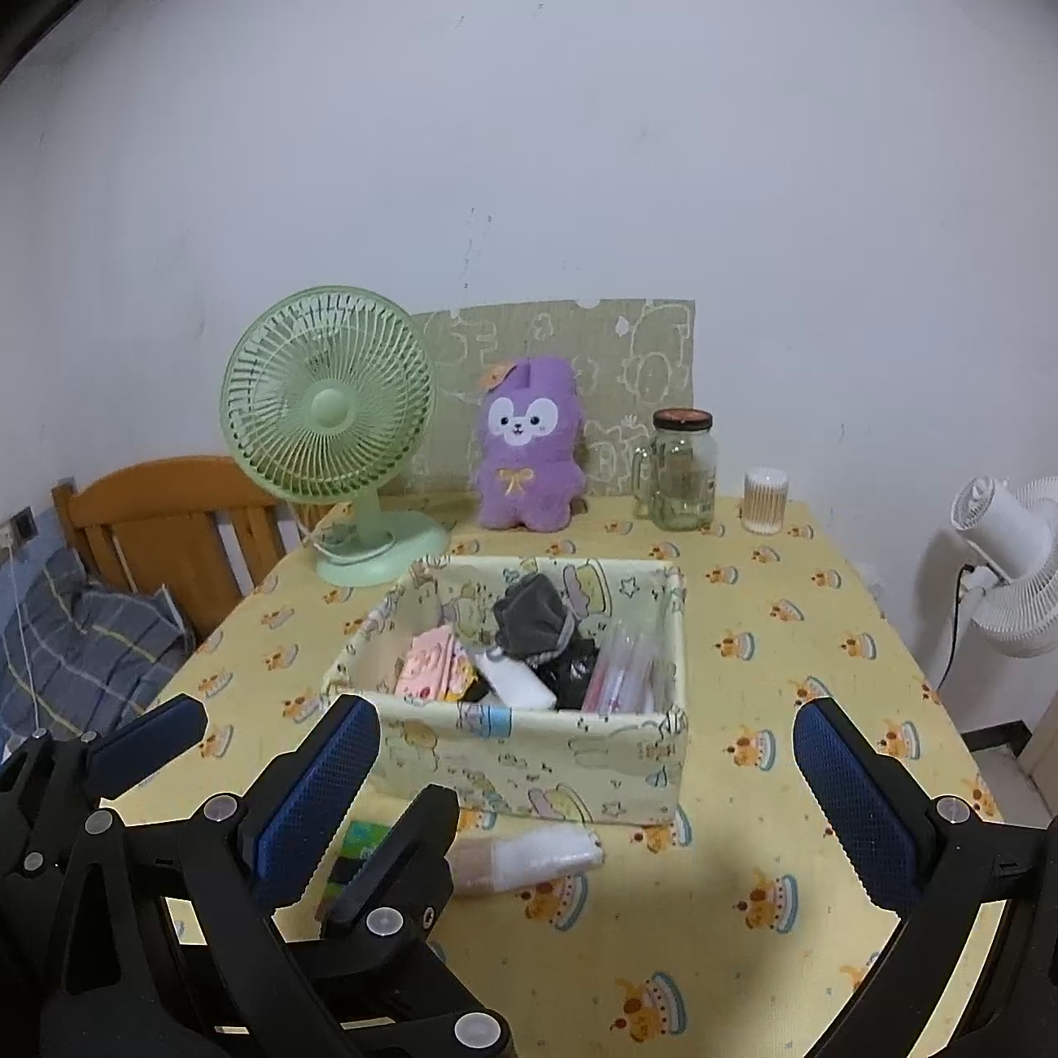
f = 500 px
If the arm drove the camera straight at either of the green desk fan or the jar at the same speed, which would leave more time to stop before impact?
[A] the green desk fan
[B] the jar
[B]
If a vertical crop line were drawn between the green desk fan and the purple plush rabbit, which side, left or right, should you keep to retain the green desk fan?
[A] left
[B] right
[A]
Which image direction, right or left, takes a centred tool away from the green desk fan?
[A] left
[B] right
[B]
